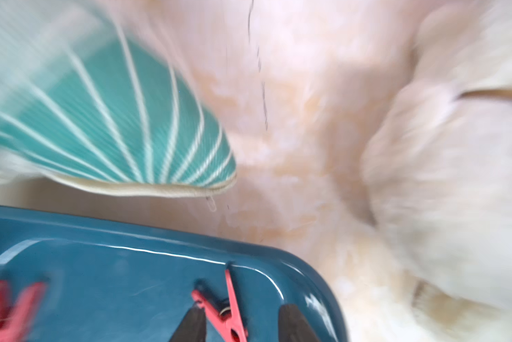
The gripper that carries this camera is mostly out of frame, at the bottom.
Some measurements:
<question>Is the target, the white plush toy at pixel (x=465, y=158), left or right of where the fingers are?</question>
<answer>right</answer>
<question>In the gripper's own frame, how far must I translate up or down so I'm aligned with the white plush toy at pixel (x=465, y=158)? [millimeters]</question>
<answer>51 up</answer>
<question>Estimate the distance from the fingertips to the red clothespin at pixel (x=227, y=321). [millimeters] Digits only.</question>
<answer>83</answer>
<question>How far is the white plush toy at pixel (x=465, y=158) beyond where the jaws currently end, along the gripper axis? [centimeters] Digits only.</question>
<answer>4.8</answer>
